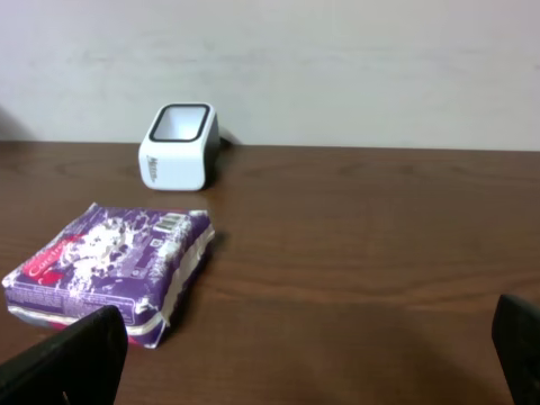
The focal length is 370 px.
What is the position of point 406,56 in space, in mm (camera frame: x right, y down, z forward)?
(196, -209, 505)

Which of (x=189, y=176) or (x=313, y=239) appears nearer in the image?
(x=313, y=239)

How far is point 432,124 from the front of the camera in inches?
21.56

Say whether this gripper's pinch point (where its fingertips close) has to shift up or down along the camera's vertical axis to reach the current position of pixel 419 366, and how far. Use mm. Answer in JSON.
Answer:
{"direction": "down", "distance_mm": 84}

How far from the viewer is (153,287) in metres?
0.276

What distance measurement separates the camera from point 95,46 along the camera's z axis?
58.5 centimetres

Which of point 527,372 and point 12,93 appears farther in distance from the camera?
point 12,93

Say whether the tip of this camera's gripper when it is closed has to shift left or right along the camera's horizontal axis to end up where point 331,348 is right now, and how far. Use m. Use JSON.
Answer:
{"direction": "right", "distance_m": 0.039}

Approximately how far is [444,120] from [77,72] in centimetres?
59.0

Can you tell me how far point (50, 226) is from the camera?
1.482ft

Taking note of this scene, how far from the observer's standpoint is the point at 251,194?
48.5cm

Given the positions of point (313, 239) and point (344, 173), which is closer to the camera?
point (313, 239)

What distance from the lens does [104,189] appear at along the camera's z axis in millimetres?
521

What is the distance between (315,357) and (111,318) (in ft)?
0.689

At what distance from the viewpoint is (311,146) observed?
60.5cm

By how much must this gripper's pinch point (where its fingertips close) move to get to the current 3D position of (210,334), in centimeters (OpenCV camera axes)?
(-5.5, 7.1, 20.2)

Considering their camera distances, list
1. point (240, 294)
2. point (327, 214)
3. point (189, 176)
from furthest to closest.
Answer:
point (189, 176)
point (327, 214)
point (240, 294)

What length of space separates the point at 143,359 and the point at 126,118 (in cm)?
46.7

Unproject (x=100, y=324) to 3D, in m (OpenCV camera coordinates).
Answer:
(-0.039, 0.029, 0.089)

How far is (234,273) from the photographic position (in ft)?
1.168

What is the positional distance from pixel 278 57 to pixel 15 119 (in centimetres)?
49.0

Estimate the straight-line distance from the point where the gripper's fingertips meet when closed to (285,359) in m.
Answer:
0.195

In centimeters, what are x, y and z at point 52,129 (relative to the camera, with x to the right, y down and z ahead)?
(-38.6, -12.9, 68.1)

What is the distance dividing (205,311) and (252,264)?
0.068 meters

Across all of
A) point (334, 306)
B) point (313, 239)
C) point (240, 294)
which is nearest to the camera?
point (334, 306)

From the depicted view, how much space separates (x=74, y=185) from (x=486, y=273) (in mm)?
532

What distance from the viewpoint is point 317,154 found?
0.577m
